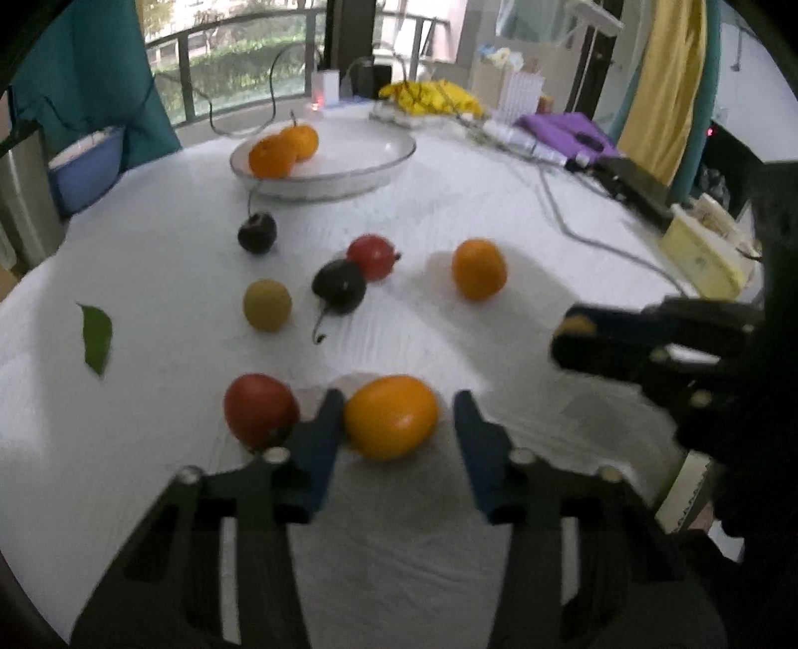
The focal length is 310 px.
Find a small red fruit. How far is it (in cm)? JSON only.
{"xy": [372, 253], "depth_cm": 16.3}
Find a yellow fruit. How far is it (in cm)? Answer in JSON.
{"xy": [392, 413], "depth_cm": 9.8}
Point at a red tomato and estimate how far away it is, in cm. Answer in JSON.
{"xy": [259, 406], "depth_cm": 9.9}
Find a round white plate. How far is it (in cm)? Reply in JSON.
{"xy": [358, 156], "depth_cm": 28.0}
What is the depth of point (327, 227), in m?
0.206
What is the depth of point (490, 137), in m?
0.338
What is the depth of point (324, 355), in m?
0.143
